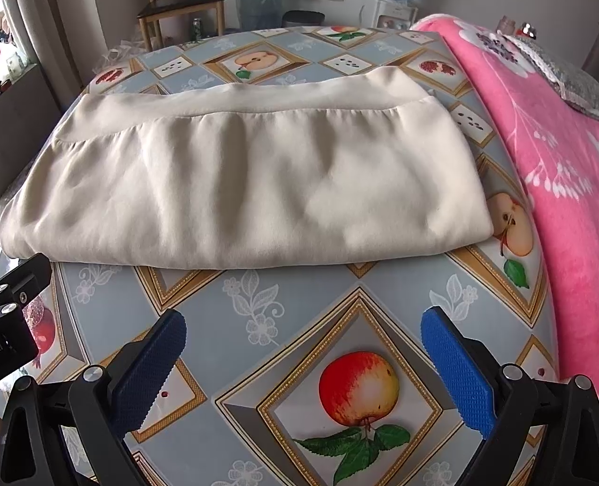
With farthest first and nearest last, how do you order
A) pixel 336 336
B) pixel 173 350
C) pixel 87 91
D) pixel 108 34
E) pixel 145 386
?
1. pixel 108 34
2. pixel 87 91
3. pixel 336 336
4. pixel 173 350
5. pixel 145 386

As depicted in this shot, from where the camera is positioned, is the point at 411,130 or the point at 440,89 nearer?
the point at 411,130

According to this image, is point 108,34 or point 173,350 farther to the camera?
point 108,34

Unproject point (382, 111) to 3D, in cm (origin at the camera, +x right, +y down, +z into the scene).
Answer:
(8.7, -13.7, 27.1)

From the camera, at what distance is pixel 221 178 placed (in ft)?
0.702

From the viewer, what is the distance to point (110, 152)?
24.5 centimetres

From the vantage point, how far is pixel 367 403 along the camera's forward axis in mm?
170

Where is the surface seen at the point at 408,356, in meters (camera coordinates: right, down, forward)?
(0.078, 0.082, 0.186)

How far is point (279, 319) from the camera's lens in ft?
0.654

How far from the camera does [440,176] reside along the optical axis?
229 millimetres

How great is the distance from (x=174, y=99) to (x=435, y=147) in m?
0.282

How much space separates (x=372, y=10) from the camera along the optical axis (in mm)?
1291

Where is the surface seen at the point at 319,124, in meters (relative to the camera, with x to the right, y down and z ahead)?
(0.018, -0.108, 0.249)

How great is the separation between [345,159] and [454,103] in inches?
8.07

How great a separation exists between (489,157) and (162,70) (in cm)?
50.1

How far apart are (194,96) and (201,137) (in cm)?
8.8

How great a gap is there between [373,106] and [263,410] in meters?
0.295

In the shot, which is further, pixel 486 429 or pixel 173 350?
pixel 173 350

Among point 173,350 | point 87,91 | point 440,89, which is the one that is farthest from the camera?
point 87,91

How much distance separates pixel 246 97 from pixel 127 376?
0.908ft

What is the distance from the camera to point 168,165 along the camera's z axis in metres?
0.213

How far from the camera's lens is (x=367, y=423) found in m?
0.163

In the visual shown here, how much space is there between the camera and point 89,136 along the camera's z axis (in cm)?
25.9
